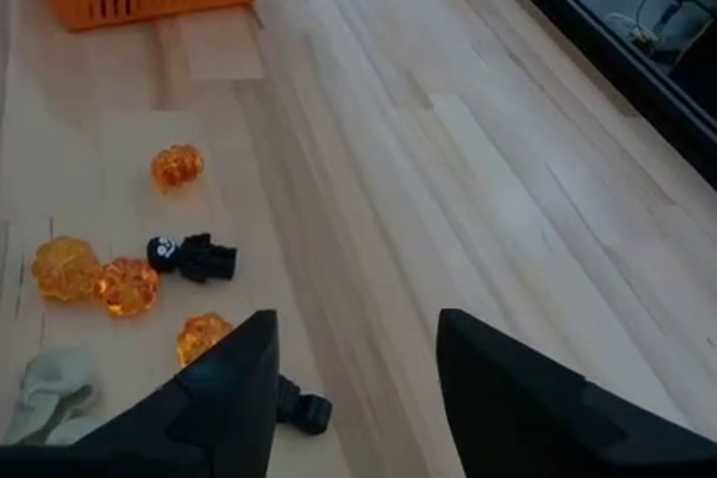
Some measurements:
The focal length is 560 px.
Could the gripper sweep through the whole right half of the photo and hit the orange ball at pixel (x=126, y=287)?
no
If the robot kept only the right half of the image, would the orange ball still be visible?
no
